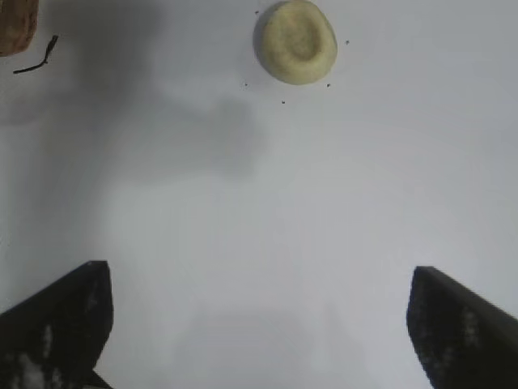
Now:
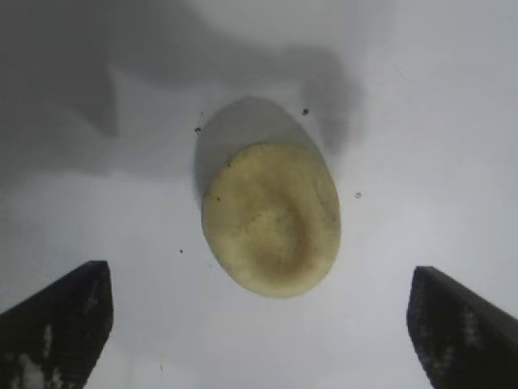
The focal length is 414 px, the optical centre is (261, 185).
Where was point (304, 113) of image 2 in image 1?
out of view
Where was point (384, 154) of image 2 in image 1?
[362, 17]
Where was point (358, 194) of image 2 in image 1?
[349, 42]
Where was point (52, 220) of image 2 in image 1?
[168, 70]
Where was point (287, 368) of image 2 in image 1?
[311, 158]
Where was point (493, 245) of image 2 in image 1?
[433, 66]
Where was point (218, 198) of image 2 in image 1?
[269, 25]
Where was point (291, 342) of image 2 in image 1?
[313, 140]
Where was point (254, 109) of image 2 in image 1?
out of view
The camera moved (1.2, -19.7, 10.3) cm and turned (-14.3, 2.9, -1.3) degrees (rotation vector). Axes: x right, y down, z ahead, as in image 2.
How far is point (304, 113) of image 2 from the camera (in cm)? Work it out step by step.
In image 1: out of view, so can't triangulate
Depth by eye ≈ 18.9 cm
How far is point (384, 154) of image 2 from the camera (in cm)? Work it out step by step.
In image 1: (362, 17)
Lens distortion: small
Without the rotation = (362, 17) rotated by (14.3, -2.9, 1.3) degrees = (359, -114)
Disparity in y = -114 - 154 = -268 px
Pixels from centre = -114 - 185 = -299 px
Depth = (focal length × move down - pixels from centre × move ahead) / disparity = (414 × (-19.7) - (-299) × 10.3) / (-268) = (-8155.8 - (-3079.7)) / (-268) = -5076.1 / (-268) = 18.9 cm
